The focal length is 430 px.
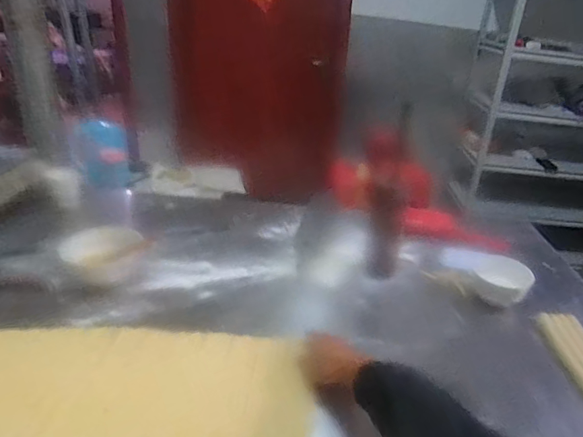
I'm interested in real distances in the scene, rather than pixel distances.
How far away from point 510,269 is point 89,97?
176.8 cm

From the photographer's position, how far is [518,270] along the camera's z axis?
3.098 ft

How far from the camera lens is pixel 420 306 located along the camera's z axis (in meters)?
0.90

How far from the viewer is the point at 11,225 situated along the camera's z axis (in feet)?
3.93

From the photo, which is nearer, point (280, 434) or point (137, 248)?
point (280, 434)

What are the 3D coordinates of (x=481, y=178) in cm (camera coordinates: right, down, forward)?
(124.1, -26.0, 266.6)

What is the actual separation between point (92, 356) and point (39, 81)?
3.154 feet

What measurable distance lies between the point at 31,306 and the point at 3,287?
0.10 m

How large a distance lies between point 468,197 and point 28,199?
7.643ft

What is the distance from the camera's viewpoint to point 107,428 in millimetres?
645

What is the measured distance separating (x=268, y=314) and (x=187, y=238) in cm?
35.7

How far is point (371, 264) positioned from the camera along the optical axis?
0.99 metres

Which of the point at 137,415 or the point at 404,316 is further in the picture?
the point at 404,316

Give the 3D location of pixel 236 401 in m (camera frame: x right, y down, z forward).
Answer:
(-0.081, 0.286, 0.686)

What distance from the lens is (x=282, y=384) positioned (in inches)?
27.47

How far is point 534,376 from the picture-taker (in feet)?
2.34

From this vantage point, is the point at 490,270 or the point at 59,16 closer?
the point at 490,270

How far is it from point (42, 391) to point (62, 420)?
0.07 metres

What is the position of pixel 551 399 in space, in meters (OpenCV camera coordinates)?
(0.444, 0.310, 0.674)

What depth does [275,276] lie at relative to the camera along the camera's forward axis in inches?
41.90

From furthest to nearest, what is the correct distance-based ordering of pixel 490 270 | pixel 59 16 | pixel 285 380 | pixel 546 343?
pixel 59 16 → pixel 490 270 → pixel 546 343 → pixel 285 380

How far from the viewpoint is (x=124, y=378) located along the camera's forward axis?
0.72 m

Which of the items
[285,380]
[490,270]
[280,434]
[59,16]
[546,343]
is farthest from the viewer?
[59,16]
